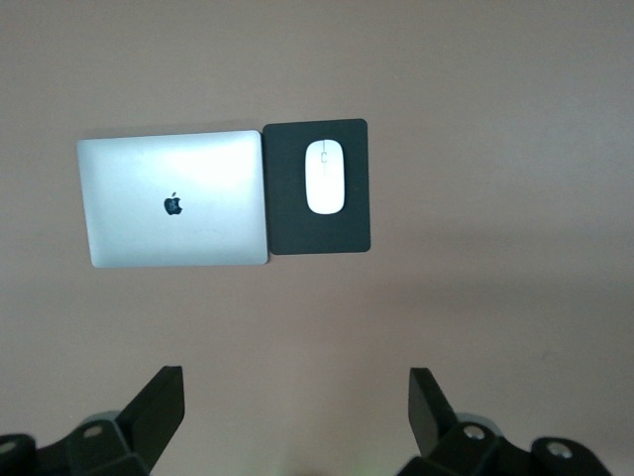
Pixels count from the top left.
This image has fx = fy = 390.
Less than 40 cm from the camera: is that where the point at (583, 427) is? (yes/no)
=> no
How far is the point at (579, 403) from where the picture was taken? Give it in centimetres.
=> around 63.7 cm
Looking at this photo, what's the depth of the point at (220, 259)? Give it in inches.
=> around 24.8 in
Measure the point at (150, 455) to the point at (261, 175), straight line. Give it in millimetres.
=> around 515 mm
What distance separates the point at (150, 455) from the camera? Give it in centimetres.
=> around 12.0 cm
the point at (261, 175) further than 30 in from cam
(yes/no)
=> no
